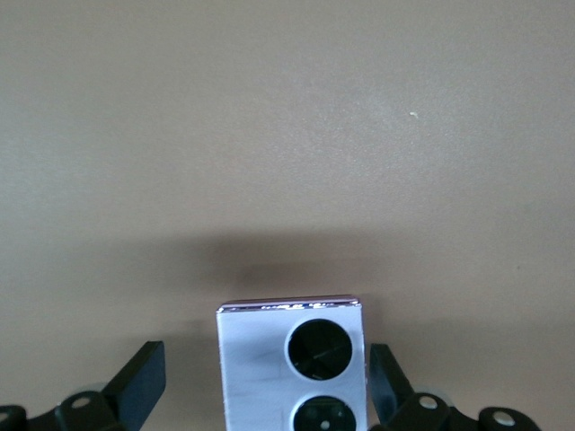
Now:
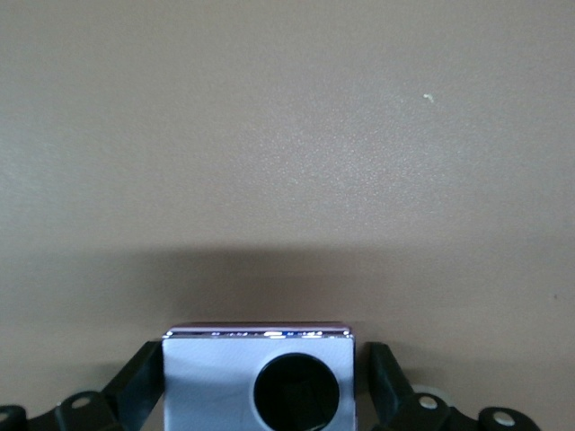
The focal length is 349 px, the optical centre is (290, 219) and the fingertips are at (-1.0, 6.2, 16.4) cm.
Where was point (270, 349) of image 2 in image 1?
[298, 317]
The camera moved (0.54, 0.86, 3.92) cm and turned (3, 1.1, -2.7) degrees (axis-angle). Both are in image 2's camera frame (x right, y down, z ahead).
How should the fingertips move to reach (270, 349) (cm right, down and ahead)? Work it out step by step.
Same point in image 1: (298, 317)
Lens distortion: small
Without the rotation = (298, 317) rotated by (-3, -1.1, 2.7) degrees = (286, 337)
Shift in x = 286 - 270 = 16 px
Pixels from centre = 286 - 290 = -4 px
Depth = (focal length * move right - pixels from centre * move ahead) / shift = (349 * 0.54 - (-4) * 3.92) / 16 = (188.46 - (-15.68)) / 16 = 204.14 / 16 = 12.8 cm
Right of the camera = (x - centre x) * depth / focal length = (270 - 290) * 12.8 / 349 = -0.7 cm
Down from the camera = (y - centre y) * depth / focal length = (349 - 219) * 12.8 / 349 = 4.8 cm
Offset = (right, down, depth) - fingertips = (-0.7, 4.8, 12.8) - (-1.0, 6.2, 16.4) = (0.3, -1.4, -3.6) cm
Between the fingers? maybe
